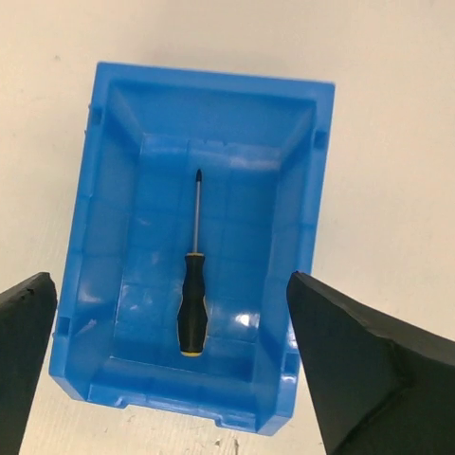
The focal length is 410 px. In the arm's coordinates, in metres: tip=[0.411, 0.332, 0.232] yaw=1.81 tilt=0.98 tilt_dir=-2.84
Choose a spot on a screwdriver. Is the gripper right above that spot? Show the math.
Screwdriver: pixel (193, 317)
Where the gripper would land: (197, 274)
Error right in the image ≈ -0.002 m
Error up in the image ≈ -0.034 m
Image right, in the arm's axes = (cos(yaw), sin(yaw)) = (cos(1.81), sin(1.81)) = (-0.237, 0.972)
Image up, in the arm's axes = (-sin(yaw), cos(yaw)) = (-0.972, -0.237)
Move = error right * image right + error up * image up = -0.002 * (-0.237, 0.972) + (-0.034) * (-0.972, -0.237) = (0.034, 0.006) m
New position = tip + move = (0.411, 0.332) + (0.034, 0.006) = (0.445, 0.338) m
Distance to move = sqrt(0.034^2 + 0.006^2) = 0.035 m
Lined up (within 0.02 m)? 0.035 >= 0.02, so no
